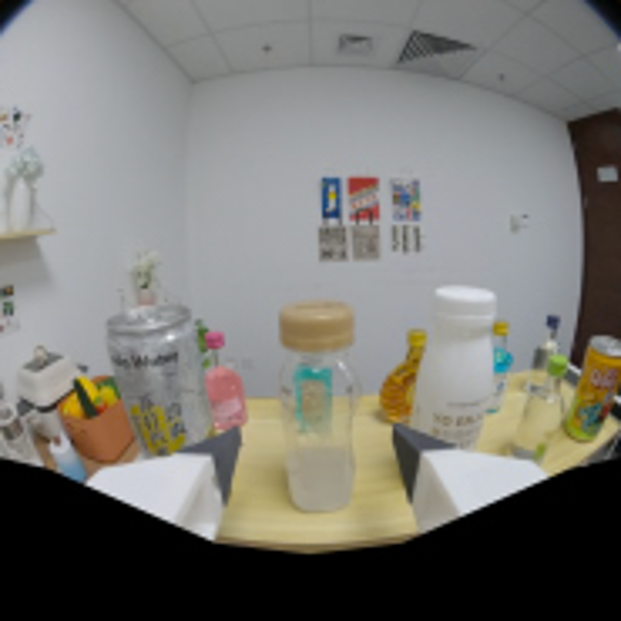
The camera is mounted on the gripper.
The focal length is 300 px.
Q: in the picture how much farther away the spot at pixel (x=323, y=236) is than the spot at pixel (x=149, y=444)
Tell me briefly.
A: It's 1.75 m farther away.
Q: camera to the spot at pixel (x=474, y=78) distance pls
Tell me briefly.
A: The camera is 1.46 m from the spot at pixel (x=474, y=78).
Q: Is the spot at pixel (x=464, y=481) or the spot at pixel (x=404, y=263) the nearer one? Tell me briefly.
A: Going with the spot at pixel (x=464, y=481).
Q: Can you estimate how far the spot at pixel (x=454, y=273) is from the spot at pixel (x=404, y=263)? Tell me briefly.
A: Just about 0.41 m.
